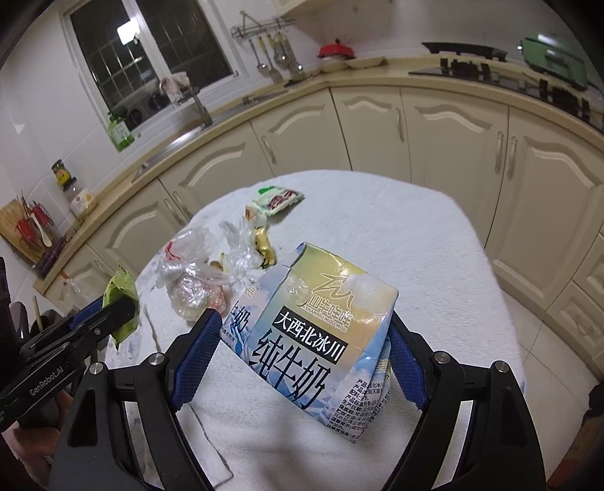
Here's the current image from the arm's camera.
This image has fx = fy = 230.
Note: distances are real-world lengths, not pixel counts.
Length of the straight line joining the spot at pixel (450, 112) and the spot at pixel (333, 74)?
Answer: about 80.2 centimetres
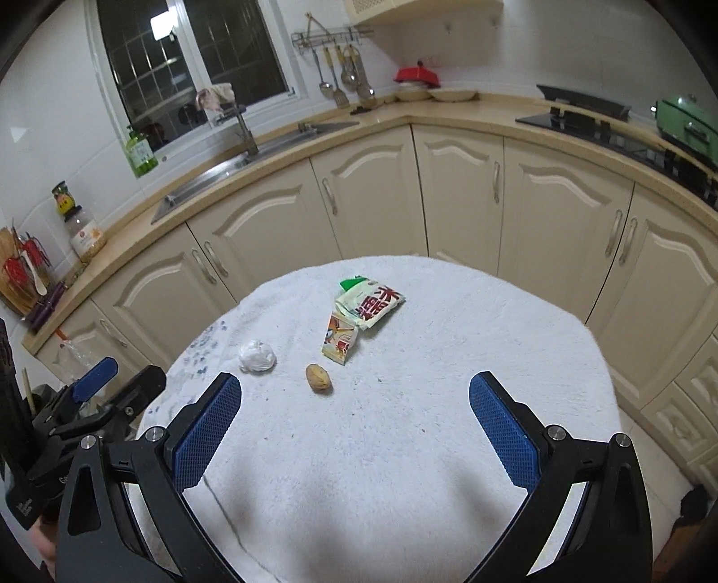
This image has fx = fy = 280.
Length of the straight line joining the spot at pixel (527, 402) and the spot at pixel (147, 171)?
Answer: about 149.7 centimetres
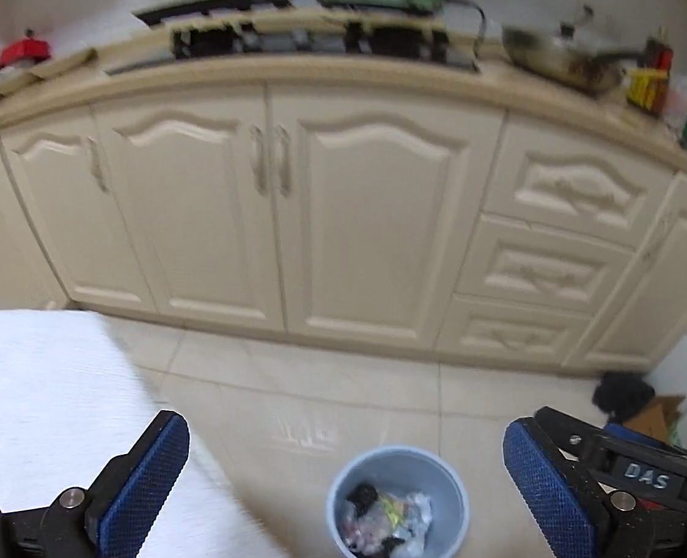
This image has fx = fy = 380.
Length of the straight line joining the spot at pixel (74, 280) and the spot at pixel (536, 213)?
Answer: about 129.7 centimetres
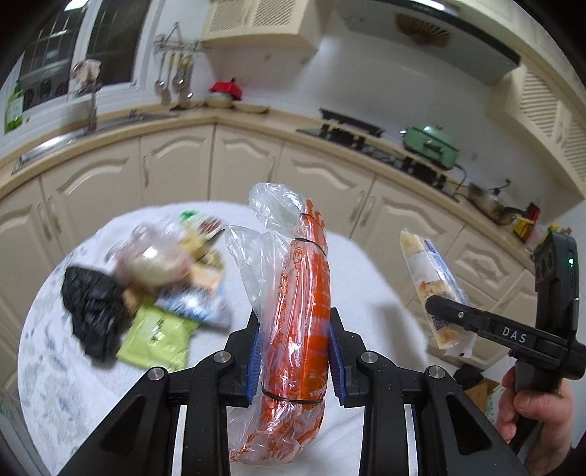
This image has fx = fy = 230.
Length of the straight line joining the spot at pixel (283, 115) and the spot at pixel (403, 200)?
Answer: about 103.1 centimetres
